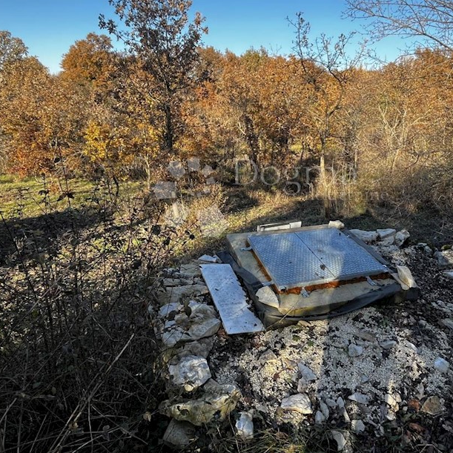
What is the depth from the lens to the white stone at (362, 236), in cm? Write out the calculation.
Edges: (349, 233), (380, 235)
Actual span across the view ≈ 36.4 cm
Span in pixels = √((380 − 349)² + (235 − 233)²) = 31 px
Focal length ≈ 340 px
Distance from the camera = focal length × actual span ÷ span in pixels = 340 × 36.4 ÷ 31 = 399.2 cm
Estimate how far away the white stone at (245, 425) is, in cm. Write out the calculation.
Edges: (244, 411), (244, 440)
Actual span across the view ≈ 15.5 cm
Span in pixels = 440 − 411 = 29 px
Distance from the camera = focal length × actual span ÷ span in pixels = 340 × 15.5 ÷ 29 = 181.7 cm
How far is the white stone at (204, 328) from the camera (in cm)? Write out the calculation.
Edges: (188, 333), (220, 323)
Actual span across the view ≈ 24.7 cm
Span in pixels = √((220 − 188)² + (333 − 323)²) = 34 px
Distance from the camera = focal length × actual span ÷ span in pixels = 340 × 24.7 ÷ 34 = 247.0 cm
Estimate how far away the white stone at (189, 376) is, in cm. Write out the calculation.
Edges: (168, 373), (211, 373)
Actual span across the view ≈ 26.1 cm
Span in pixels = 211 − 168 = 43 px
Distance from the camera = focal length × actual span ÷ span in pixels = 340 × 26.1 ÷ 43 = 206.4 cm
